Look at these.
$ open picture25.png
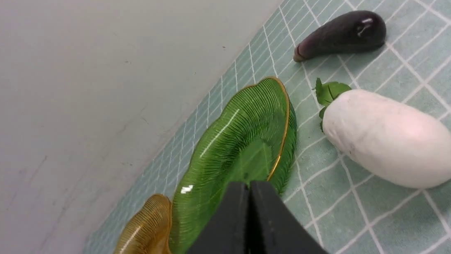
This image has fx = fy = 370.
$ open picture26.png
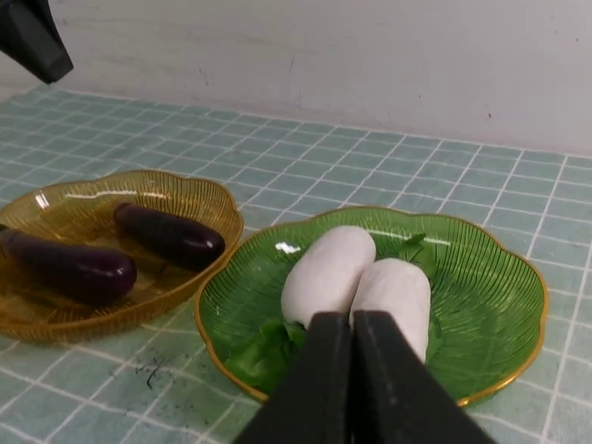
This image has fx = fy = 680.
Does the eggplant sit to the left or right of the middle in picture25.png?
right
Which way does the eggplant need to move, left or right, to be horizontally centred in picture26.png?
right
